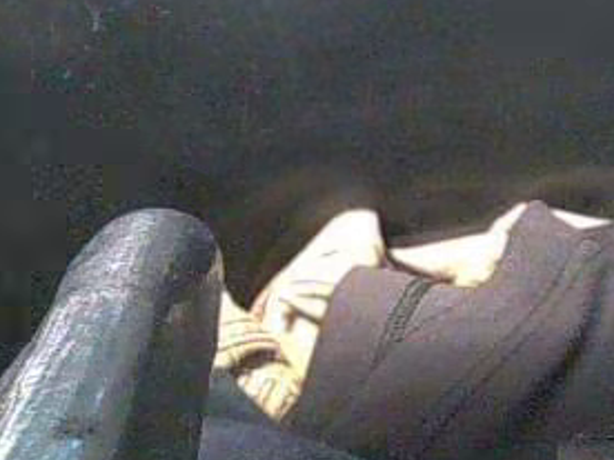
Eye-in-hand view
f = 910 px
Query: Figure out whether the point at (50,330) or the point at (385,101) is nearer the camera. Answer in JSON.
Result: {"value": "point at (50,330)"}
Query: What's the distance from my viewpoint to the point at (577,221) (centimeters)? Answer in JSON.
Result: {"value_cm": 29.5}
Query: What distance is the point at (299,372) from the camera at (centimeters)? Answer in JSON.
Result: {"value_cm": 28.9}
